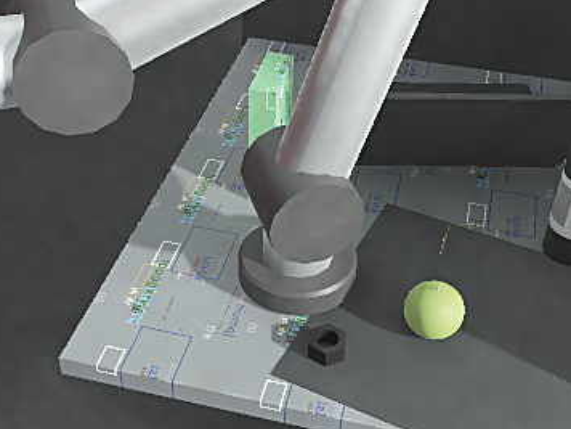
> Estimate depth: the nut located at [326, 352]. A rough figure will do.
89 cm
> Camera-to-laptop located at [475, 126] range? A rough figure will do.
107 cm
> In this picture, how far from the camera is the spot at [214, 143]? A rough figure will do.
122 cm
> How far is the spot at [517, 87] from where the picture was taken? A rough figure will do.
133 cm
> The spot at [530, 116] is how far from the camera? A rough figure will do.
105 cm
